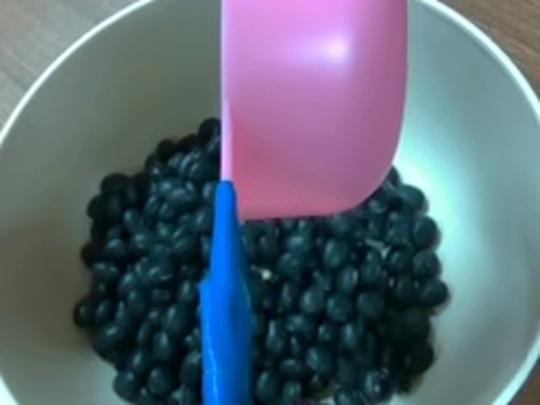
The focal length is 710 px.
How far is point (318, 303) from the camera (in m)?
0.225
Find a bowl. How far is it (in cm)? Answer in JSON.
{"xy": [125, 92], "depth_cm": 25.1}
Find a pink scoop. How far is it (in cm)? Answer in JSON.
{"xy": [314, 46], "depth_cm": 12.7}
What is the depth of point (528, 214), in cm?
19.8
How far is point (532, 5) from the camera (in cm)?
32.9
